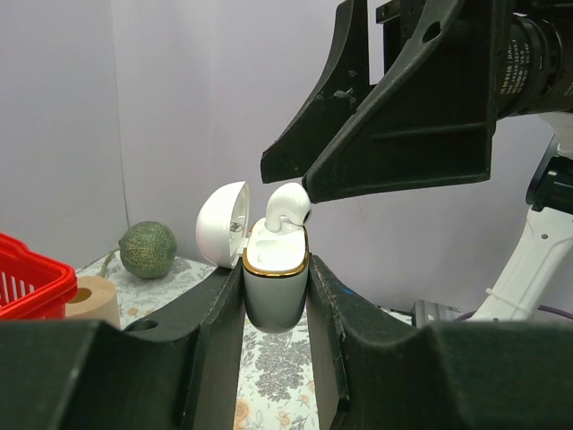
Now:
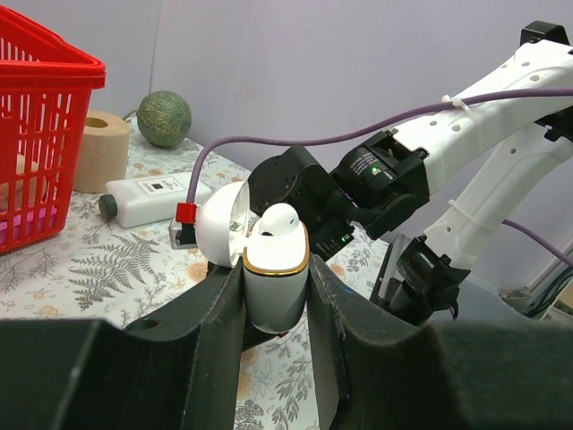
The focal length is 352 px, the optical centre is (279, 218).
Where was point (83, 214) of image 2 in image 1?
hidden
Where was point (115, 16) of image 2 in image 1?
[78, 164]
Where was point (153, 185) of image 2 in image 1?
hidden
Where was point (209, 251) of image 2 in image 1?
moved
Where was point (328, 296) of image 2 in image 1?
on the gripper
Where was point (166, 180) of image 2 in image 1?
hidden
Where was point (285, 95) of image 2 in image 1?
[263, 193]
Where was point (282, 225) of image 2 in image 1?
moved
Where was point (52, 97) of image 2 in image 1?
hidden
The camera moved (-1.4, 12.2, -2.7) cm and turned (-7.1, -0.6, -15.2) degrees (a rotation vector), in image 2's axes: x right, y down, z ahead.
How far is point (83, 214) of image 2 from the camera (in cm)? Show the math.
Match in image 1: hidden, so can't triangulate
Depth ≈ 53.6 cm
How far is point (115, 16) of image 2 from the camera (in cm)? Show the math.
Match in image 1: (78, 164)
Lens distortion: small
Corrected for the turn = (78, 164) rotated by (7.1, 0.6, 15.2) degrees = (103, 67)
Disparity in y = 67 - 16 = 51 px
Pixels from centre = 67 - 218 = -151 px
Depth = (focal length × move down - pixels from centre × move ahead) / disparity = (352 × 12.2 - (-151) × (-2.7)) / 51 = (4294.4 - 407.7) / 51 = 3886.7 / 51 = 76.2 cm
